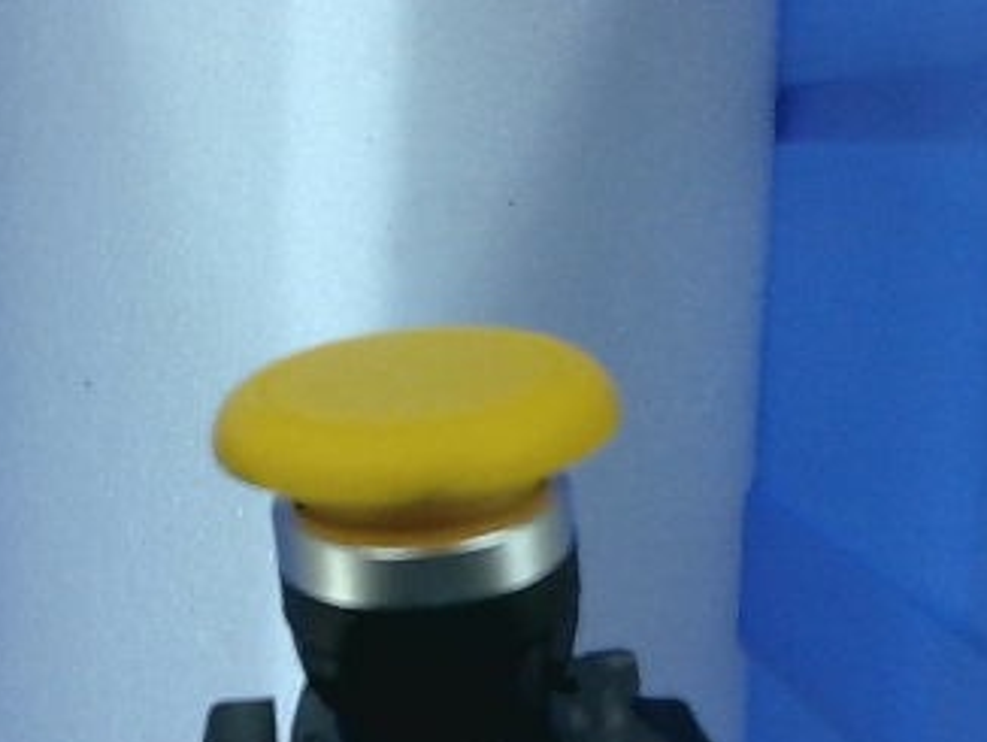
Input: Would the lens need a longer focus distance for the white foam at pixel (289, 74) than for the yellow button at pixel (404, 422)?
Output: yes
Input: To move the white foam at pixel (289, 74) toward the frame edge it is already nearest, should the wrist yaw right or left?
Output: right
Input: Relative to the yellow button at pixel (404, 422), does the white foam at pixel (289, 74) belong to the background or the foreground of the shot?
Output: the background
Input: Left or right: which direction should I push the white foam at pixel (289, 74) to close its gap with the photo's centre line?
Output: right
